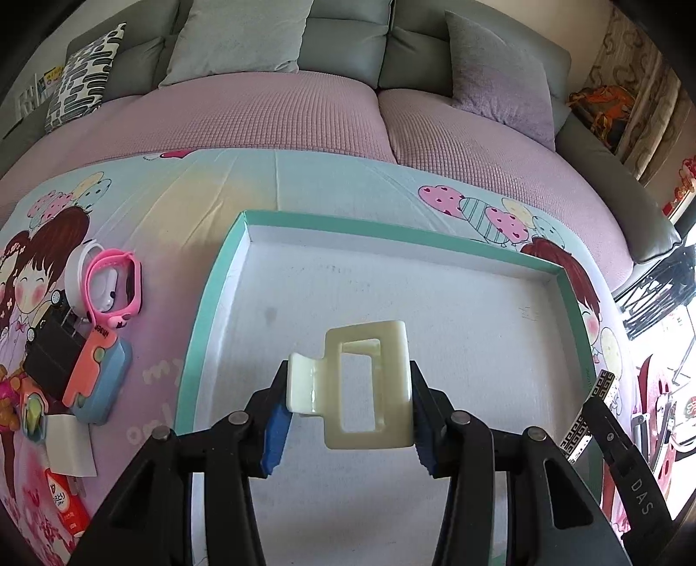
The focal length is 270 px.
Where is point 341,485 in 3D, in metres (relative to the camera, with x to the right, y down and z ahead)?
(-0.003, 0.101, 0.120)

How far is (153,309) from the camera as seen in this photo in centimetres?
15.4

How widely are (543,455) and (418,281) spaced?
0.15 meters

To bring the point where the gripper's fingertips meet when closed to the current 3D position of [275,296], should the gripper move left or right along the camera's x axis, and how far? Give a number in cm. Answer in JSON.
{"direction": "left", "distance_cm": 4.6}

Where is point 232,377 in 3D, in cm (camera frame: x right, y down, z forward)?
(-6.7, 4.5, 14.1)

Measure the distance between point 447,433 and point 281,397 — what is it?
5.7cm

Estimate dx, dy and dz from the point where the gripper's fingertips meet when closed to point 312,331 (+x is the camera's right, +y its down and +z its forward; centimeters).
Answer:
(-2.1, -1.6, 3.2)

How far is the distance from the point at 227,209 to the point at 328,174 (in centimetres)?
10.7

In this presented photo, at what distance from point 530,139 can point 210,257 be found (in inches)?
33.62

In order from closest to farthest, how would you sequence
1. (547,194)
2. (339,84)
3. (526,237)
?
(526,237) → (547,194) → (339,84)

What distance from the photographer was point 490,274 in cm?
21.0

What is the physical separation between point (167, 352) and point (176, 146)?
30.6 centimetres

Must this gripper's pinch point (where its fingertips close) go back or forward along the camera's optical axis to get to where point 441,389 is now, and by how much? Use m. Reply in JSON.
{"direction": "forward", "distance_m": 0.025}

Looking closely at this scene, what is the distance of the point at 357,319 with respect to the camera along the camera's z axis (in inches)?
6.75

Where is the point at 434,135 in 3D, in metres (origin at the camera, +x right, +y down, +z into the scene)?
(0.152, -0.284, 0.381)

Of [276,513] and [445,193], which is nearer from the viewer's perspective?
[276,513]

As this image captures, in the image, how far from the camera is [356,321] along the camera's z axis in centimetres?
17.0

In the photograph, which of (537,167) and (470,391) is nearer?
(470,391)

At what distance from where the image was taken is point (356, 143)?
0.33 metres

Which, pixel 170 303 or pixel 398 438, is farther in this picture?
pixel 170 303

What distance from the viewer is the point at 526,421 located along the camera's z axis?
5.86 inches

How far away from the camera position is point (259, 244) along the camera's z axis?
18.6 cm

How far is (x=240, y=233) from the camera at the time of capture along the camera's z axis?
0.551 feet

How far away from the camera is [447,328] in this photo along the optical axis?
17.8cm

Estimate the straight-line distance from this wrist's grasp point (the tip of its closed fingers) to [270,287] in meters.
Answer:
0.08

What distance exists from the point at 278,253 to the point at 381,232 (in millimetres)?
75

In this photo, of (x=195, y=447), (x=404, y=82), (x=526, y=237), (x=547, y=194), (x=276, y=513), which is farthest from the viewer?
(x=404, y=82)
